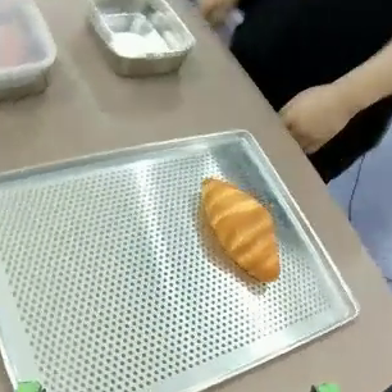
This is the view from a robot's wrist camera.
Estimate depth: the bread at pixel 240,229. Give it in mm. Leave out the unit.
516
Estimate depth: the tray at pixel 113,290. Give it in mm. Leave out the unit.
484
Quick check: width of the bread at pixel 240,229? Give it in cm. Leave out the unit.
6.7
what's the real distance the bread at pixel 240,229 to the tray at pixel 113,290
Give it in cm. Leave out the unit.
15.6
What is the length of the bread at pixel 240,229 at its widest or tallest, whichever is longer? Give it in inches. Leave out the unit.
5.5
